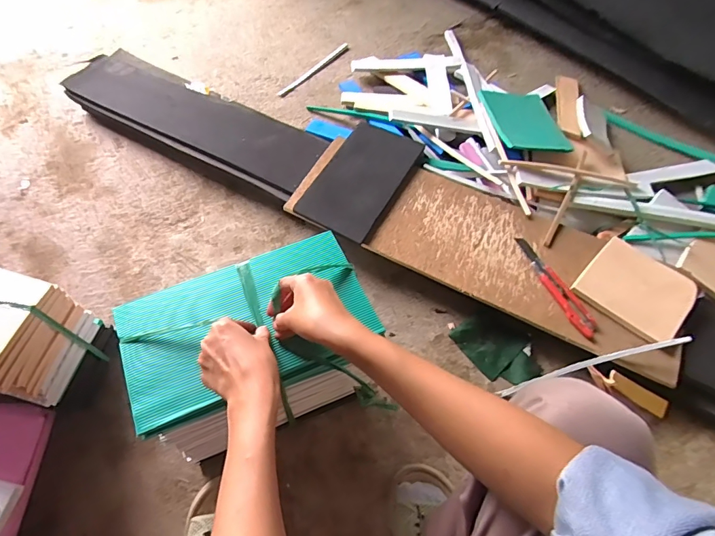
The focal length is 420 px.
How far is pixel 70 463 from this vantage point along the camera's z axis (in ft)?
1.98

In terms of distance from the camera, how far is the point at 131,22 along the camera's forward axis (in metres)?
1.24

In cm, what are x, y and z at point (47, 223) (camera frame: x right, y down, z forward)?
(-66.3, -9.5, 82.9)

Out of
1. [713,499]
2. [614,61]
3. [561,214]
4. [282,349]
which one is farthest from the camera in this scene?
[614,61]

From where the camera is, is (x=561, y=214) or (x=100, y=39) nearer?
(x=561, y=214)

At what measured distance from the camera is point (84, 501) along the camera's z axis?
0.58m

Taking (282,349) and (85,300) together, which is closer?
(282,349)

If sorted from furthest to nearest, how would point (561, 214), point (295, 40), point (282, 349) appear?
point (295, 40) > point (561, 214) > point (282, 349)

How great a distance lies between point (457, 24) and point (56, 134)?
115.0 centimetres

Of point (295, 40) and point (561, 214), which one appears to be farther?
point (295, 40)

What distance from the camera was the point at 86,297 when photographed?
2.453 feet

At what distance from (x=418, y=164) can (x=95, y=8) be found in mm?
1226

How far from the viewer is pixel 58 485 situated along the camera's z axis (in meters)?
0.59

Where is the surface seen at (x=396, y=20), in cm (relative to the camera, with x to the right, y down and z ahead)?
(11.0, -74.9, 128.1)

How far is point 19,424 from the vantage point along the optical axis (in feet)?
1.85

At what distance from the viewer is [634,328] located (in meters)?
0.71

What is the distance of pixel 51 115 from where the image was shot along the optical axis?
99.4 cm

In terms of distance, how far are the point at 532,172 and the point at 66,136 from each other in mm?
1070

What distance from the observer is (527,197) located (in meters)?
0.88

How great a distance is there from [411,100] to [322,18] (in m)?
0.50

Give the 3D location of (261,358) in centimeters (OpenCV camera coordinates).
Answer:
(-9.0, 8.3, 37.7)

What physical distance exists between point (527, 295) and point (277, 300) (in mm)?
466

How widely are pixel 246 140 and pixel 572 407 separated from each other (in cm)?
82.0
